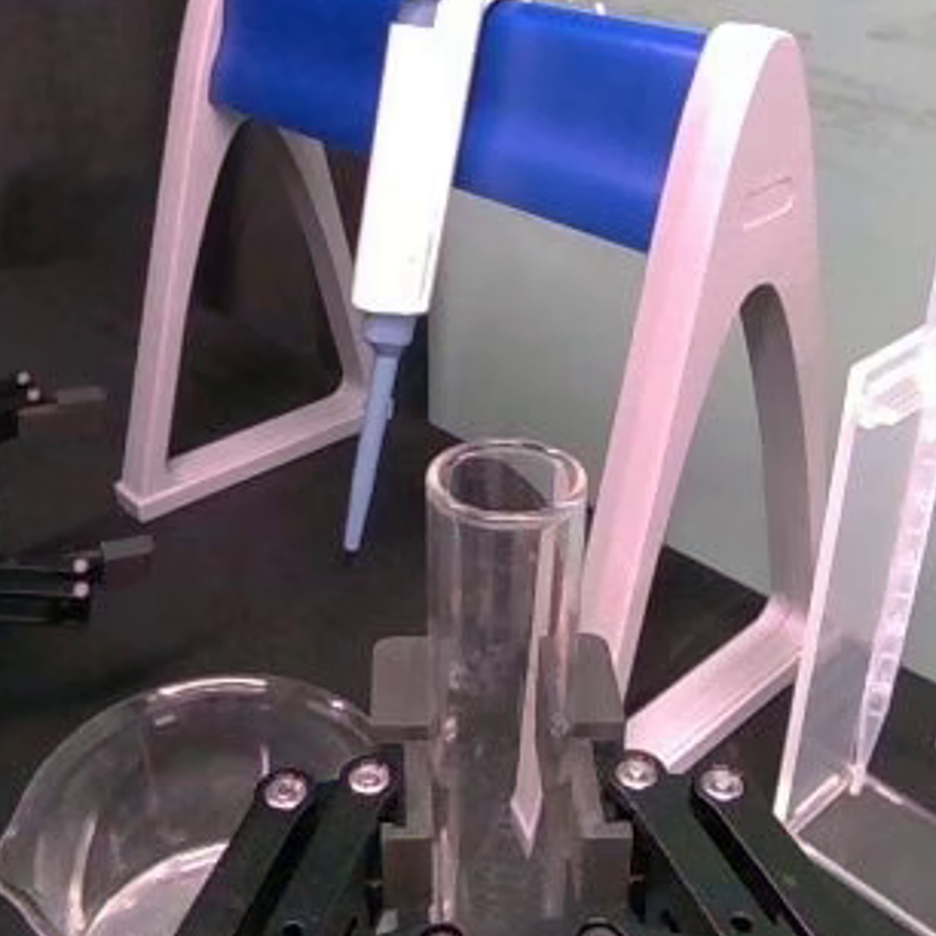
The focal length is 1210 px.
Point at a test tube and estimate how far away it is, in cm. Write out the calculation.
Position in the image: (506, 497)
Opposite edges: (435, 688), (567, 688)
Apparent size = 567 - 435 = 132 px
Actual size ~ 1.5 cm
Depth = focal length * actual size / apparent size = 1210 * 1.5 / 132 = 13.8 cm
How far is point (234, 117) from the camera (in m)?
0.568
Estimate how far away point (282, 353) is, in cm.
77.2
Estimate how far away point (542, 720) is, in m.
0.140
